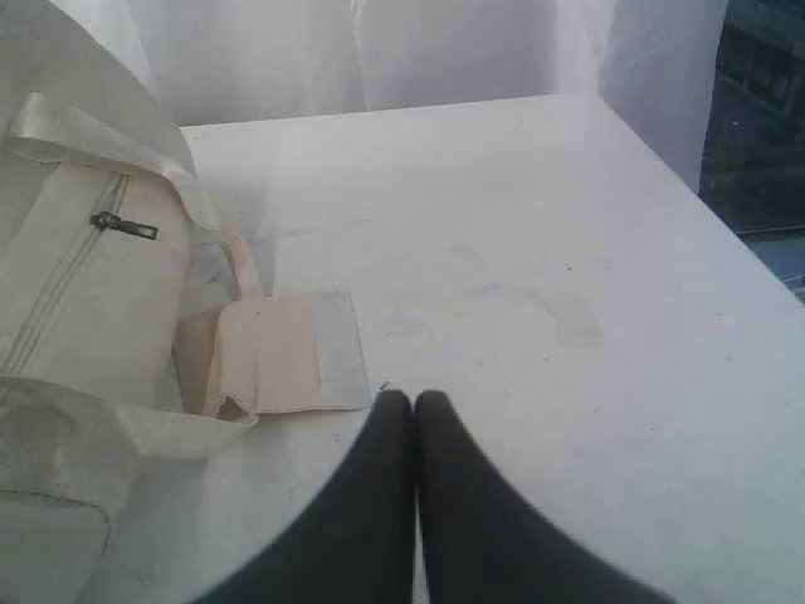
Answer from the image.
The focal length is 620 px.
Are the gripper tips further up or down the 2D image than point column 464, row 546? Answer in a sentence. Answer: In the 2D image, the gripper tips appear further up.
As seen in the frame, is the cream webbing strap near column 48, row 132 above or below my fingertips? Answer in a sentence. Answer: The cream webbing strap near column 48, row 132 appears above the fingertips in the frame.
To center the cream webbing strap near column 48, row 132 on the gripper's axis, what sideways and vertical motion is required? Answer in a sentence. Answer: The gripper is lined up with the cream webbing strap near column 48, row 132 once it moves 14.7 centimetres to the left and 3.8 centimetres up.
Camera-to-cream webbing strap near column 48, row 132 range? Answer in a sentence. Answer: The distance from the camera to the cream webbing strap near column 48, row 132 is 26.2 centimetres.
